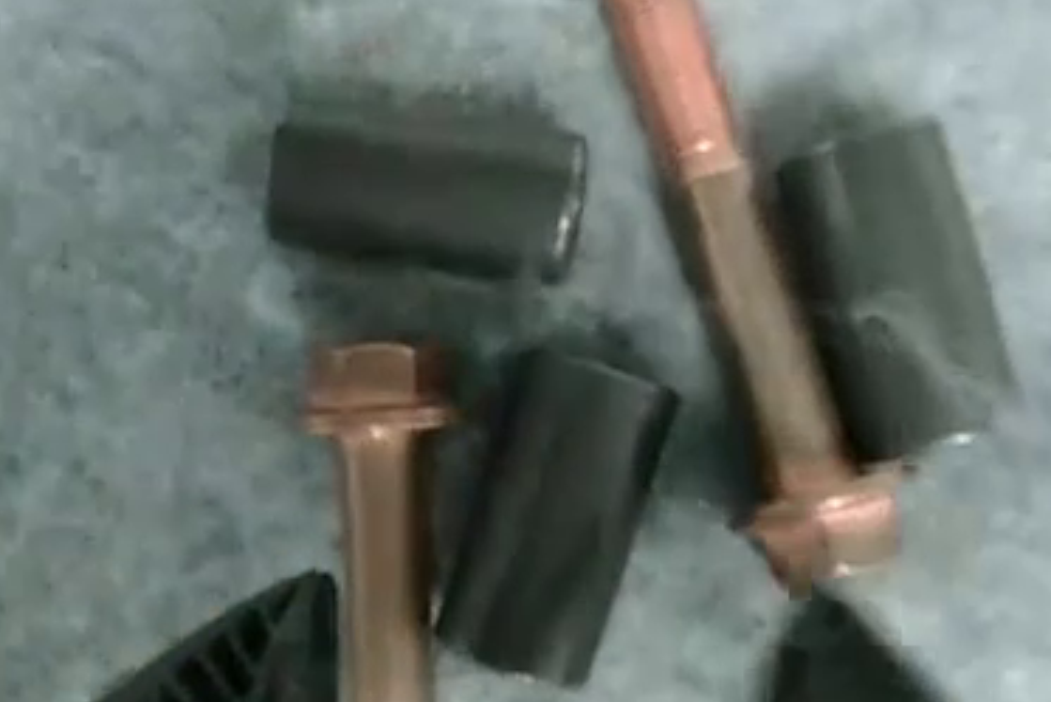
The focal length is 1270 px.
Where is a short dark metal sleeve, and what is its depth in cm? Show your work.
Pixel: (872, 207)
Opposite edges: (850, 138), (942, 440)
Span in pixels = √((942 - 850)² + (440 - 138)²) = 316 px
Actual span ≈ 3.2 cm
Depth = focal length × actual span / span in pixels = 1270 × 3.2 / 316 = 12.9 cm
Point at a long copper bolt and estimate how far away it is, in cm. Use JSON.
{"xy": [378, 401], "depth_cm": 13.7}
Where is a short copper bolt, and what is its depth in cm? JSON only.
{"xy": [829, 522], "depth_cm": 12.7}
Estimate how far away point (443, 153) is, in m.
0.136
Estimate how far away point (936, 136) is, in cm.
13.3
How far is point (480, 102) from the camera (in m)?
0.151
